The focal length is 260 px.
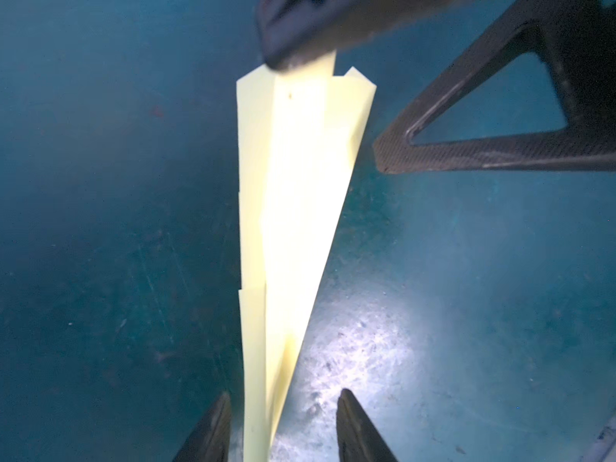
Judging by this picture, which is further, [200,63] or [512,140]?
[200,63]

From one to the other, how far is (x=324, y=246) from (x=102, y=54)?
0.15 metres

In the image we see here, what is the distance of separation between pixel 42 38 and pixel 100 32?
0.03 m

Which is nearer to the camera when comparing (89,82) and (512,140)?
(512,140)

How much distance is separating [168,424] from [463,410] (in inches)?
5.85

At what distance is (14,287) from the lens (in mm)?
108

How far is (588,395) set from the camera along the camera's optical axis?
0.505 ft

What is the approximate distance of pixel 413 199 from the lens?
0.484 feet

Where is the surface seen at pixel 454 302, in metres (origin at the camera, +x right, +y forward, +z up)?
(0.078, 0.146, -0.036)

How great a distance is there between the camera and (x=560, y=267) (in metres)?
0.16

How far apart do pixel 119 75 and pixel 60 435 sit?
0.541 feet

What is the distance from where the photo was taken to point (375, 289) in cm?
13.8

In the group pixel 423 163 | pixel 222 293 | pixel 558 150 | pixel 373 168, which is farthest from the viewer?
pixel 373 168

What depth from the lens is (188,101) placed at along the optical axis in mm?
132

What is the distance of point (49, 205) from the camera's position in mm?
115

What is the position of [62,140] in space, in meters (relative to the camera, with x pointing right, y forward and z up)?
(-0.123, 0.119, 0.042)

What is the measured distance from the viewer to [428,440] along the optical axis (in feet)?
0.44

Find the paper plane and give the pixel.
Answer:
(293,200)
